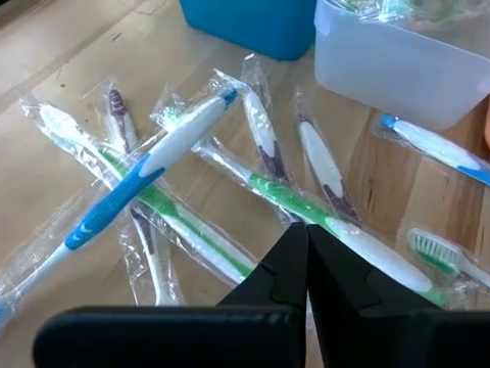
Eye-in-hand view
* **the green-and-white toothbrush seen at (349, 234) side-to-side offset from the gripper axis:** Right: 2.9 cm
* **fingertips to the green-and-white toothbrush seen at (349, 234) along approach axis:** 5.9 cm
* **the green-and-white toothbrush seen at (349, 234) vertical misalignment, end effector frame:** Down: 2.8 cm
